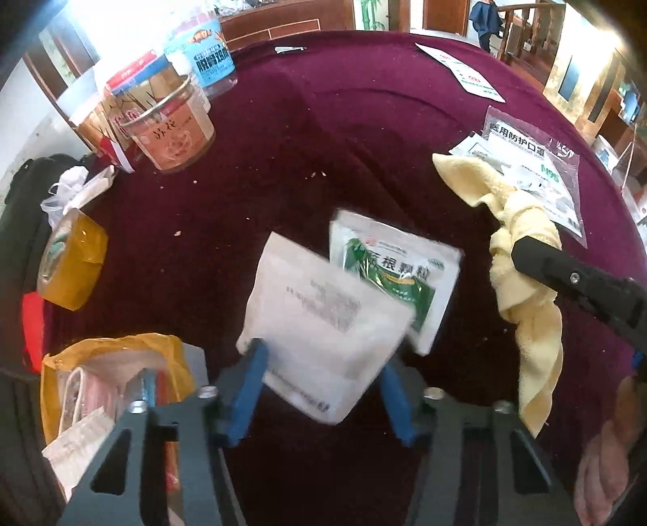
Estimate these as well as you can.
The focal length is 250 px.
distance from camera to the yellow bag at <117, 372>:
12.9 centimeters
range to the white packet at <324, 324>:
10.7 centimeters
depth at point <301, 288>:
11.1 centimeters
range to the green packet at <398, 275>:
13.6 centimeters
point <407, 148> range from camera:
18.5 centimeters
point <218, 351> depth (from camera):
14.1 centimeters
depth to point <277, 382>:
12.2 centimeters
